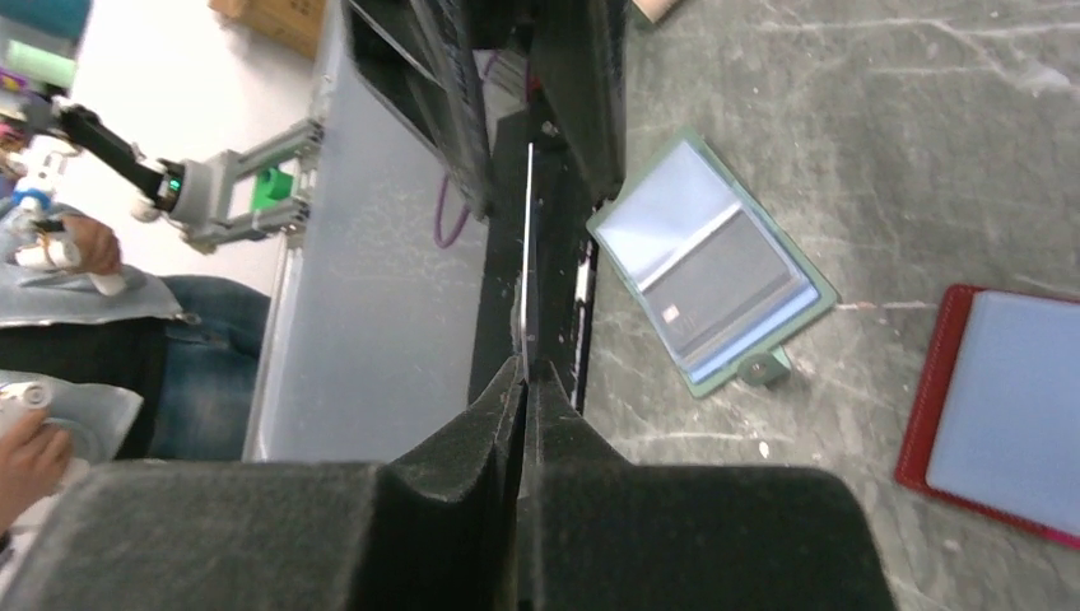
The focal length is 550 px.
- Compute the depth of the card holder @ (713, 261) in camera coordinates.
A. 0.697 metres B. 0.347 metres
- B. 0.347 metres
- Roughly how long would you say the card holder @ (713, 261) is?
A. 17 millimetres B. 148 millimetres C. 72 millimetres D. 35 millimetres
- B. 148 millimetres
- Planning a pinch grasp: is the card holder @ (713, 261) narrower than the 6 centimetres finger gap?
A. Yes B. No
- B. No
